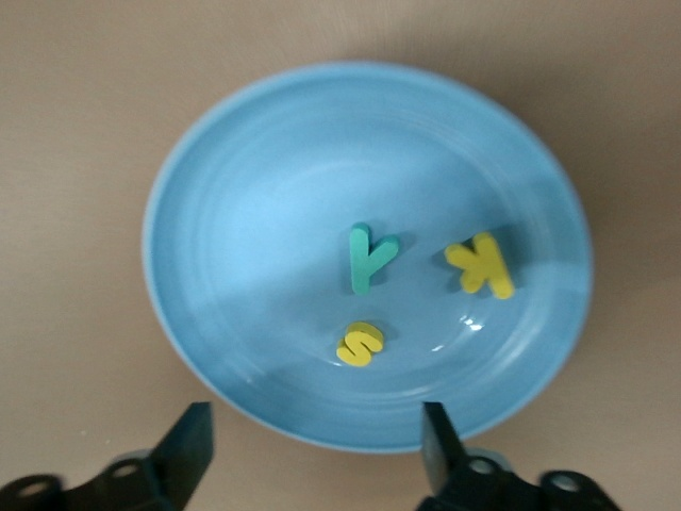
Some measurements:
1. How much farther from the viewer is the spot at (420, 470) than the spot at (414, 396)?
Approximately 1.8in
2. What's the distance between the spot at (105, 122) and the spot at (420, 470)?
Approximately 10.7in
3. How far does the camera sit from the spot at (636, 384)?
Approximately 8.8in
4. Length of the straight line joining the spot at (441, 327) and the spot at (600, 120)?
Approximately 4.5in
